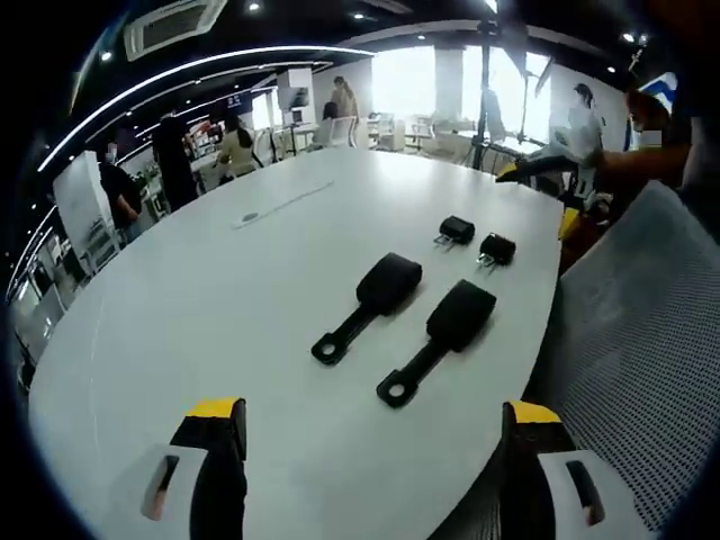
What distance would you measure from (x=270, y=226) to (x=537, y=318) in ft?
1.447

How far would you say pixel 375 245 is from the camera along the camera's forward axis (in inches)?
13.45

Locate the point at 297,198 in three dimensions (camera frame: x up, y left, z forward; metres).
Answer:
(0.190, 0.161, 0.486)

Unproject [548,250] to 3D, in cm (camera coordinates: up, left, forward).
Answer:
(6.1, -31.4, 33.3)

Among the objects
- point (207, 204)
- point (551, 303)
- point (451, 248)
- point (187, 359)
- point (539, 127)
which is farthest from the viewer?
point (539, 127)

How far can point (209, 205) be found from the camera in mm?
519

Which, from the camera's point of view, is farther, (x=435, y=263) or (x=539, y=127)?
(x=539, y=127)

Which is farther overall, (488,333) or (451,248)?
(451,248)

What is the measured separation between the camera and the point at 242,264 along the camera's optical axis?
1.039ft

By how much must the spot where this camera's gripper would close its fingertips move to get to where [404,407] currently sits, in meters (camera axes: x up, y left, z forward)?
(-0.045, -0.025, 0.064)

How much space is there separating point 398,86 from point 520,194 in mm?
3463

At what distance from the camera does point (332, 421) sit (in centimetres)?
17.2

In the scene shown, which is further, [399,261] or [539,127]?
[539,127]

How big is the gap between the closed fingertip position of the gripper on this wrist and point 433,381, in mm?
100

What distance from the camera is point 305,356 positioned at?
0.712ft

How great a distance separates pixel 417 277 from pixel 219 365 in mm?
238

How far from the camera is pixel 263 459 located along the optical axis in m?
0.142

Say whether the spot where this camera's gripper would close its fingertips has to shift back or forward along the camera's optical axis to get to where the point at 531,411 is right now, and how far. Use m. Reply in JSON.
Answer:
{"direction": "back", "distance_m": 0.039}

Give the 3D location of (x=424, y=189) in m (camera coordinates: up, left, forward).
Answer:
(0.217, -0.124, 0.505)

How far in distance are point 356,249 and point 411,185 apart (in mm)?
286

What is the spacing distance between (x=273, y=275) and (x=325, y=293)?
0.274 feet

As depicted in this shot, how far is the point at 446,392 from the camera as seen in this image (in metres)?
0.187

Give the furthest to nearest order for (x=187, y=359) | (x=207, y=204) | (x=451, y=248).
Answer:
(x=207, y=204) > (x=451, y=248) > (x=187, y=359)

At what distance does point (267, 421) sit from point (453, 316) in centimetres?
19.7

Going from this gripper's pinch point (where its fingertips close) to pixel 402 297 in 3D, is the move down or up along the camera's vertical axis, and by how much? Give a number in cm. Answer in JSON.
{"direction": "up", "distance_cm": 4.5}

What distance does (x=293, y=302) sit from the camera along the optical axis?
0.266 metres

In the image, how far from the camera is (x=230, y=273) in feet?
0.994
